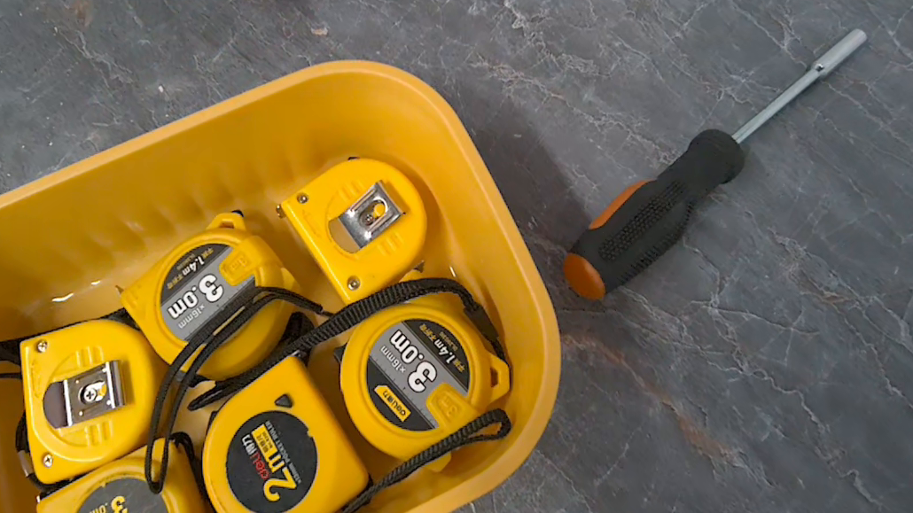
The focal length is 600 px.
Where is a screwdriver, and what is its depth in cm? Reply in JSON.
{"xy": [637, 229], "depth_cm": 25.2}
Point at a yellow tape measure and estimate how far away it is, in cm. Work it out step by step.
Location: (94, 369)
Endpoints: (86, 322), (103, 462)
Span in the image = sqrt((103 - 86)**2 + (462 - 322)**2) = 141 px
Real span ~ 5.4 cm
Distance = focal length * real span / span in the image = 600 * 5.4 / 141 = 23.0 cm
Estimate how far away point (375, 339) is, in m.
0.236
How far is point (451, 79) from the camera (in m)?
0.314
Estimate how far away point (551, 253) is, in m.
0.282
